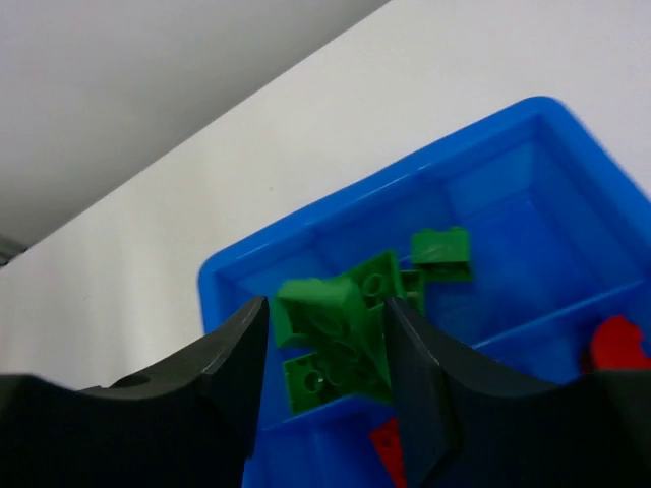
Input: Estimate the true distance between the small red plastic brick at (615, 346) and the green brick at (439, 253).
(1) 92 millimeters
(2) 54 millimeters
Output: 1
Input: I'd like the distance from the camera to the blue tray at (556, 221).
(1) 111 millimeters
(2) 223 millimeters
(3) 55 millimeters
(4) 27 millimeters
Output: 2
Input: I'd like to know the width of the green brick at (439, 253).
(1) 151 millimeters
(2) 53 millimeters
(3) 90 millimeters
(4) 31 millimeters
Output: 4
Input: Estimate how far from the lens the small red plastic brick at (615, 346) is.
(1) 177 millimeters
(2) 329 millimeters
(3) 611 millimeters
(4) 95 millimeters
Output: 1
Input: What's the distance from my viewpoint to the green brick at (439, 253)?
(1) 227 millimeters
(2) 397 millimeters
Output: 1
